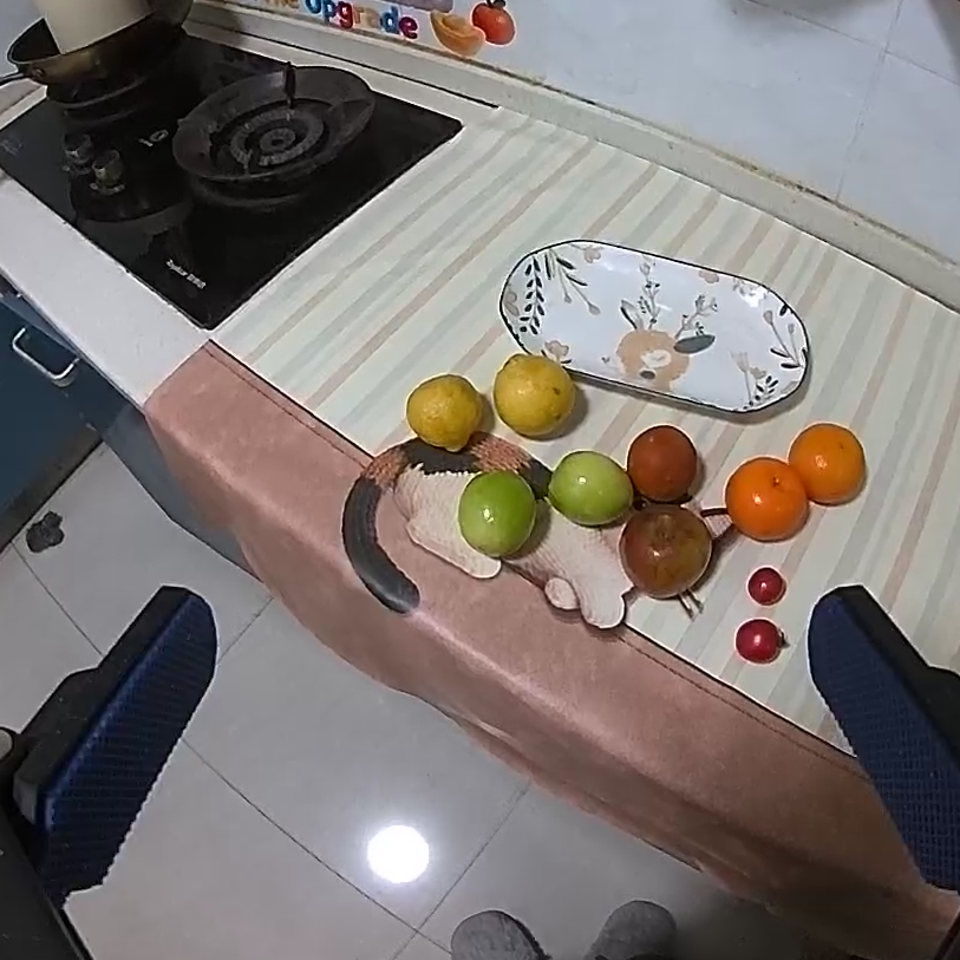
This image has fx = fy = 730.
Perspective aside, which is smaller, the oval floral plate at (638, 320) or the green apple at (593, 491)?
the green apple
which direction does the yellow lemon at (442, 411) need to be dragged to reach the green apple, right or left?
right
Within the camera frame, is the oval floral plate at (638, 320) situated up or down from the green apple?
up
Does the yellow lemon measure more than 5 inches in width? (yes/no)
no
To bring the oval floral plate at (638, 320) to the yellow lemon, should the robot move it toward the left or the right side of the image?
left
